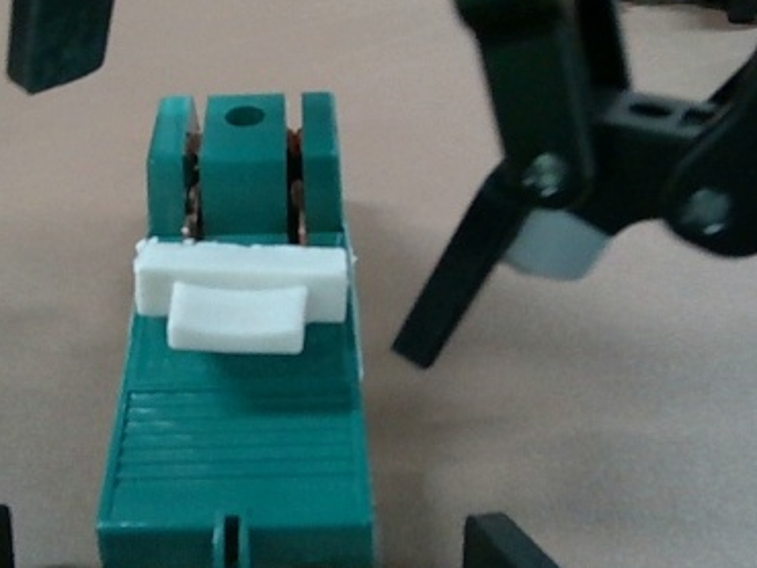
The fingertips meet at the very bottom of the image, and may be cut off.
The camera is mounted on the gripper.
does the switch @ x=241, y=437 fall within 60 millimetres of gripper tips
True or false? True
How far is the cream-white handle from the tool's pointing line, up or down, in the wrist camera image? 54 millimetres up
